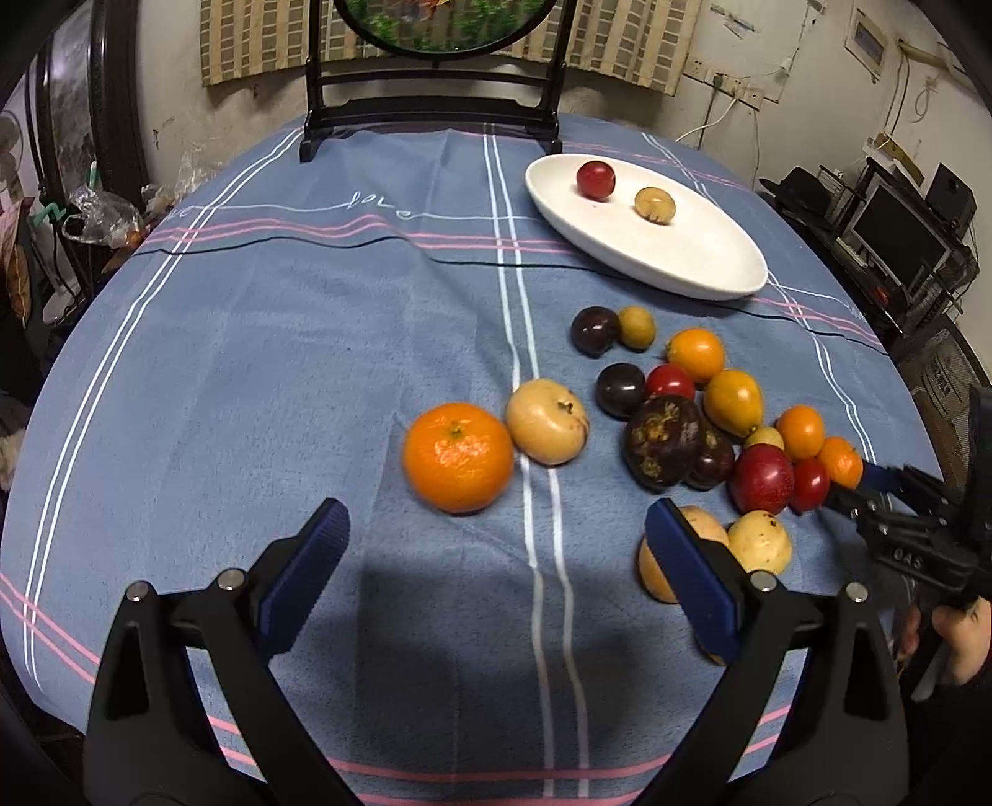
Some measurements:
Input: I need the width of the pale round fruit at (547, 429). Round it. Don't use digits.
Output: Four centimetres.
